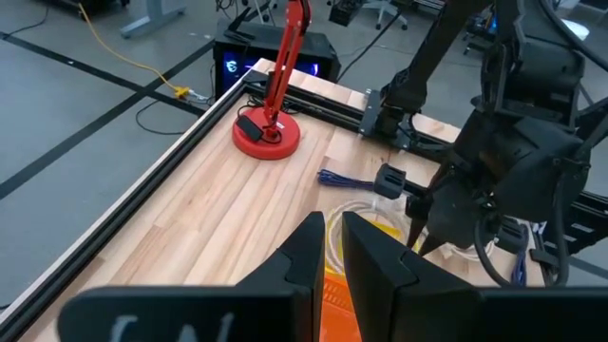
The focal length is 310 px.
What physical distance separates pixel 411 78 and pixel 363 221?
0.590 m

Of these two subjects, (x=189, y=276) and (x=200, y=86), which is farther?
(x=200, y=86)

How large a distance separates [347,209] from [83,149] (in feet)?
5.562

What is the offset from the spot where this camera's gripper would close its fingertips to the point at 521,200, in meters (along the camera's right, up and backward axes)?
(0.170, -0.003, -0.147)

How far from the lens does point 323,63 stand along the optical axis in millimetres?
1388

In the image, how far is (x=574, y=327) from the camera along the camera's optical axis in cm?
3.7

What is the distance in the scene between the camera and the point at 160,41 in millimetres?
2608

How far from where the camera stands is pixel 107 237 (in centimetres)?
46.4

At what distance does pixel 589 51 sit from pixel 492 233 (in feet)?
0.619

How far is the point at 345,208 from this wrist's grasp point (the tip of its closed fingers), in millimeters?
496

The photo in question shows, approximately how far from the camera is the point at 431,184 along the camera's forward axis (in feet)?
1.217

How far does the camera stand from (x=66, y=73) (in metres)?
2.081

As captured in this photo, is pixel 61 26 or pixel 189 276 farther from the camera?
pixel 61 26

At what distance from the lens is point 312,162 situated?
26.20 inches

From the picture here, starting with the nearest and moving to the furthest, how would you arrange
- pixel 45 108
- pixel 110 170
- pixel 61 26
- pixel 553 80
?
pixel 553 80 < pixel 110 170 < pixel 45 108 < pixel 61 26

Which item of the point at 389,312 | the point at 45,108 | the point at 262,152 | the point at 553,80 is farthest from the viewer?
the point at 45,108

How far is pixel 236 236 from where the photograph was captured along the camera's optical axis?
1.684 ft

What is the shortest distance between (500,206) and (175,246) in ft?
1.441

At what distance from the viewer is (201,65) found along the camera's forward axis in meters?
2.473

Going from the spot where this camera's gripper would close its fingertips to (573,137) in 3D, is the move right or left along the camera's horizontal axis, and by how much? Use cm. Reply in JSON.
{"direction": "right", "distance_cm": 19.9}

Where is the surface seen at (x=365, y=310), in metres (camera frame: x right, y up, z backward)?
(0.015, -0.036, -0.080)

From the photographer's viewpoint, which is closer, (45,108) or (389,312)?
(389,312)

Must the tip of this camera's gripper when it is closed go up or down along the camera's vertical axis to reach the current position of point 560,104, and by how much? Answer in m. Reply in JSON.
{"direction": "up", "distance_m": 0.083}

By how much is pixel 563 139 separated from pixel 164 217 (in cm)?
52.5

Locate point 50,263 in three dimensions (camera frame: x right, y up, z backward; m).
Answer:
(-1.027, -0.359, -1.222)

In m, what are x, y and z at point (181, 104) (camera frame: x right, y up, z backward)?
(-0.848, 0.479, -2.086)

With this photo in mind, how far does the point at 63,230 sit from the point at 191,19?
95.49 inches
